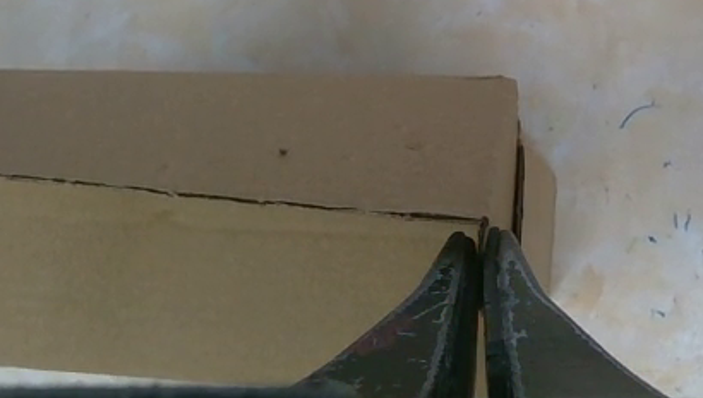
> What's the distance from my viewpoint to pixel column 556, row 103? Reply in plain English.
Relative to the camera, pixel column 556, row 103 sits at a depth of 339 mm.
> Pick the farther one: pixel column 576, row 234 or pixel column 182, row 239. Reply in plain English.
Between pixel column 576, row 234 and pixel column 182, row 239, the greater distance from the camera belongs to pixel column 576, row 234.
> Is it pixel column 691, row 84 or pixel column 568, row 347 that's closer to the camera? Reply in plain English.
In the depth comparison of pixel column 691, row 84 and pixel column 568, row 347, the closer one is pixel column 568, row 347.
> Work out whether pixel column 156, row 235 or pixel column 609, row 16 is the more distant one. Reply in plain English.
Comparing how far pixel column 156, row 235 and pixel column 609, row 16 are from the camera, the farther is pixel column 609, row 16.
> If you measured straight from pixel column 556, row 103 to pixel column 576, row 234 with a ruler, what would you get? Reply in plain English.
The real-world distance between pixel column 556, row 103 and pixel column 576, row 234 is approximately 62 mm.
